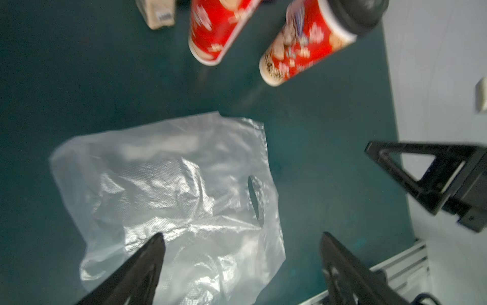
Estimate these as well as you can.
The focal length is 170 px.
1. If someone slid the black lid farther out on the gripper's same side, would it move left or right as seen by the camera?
right
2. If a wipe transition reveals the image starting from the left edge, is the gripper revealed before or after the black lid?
before
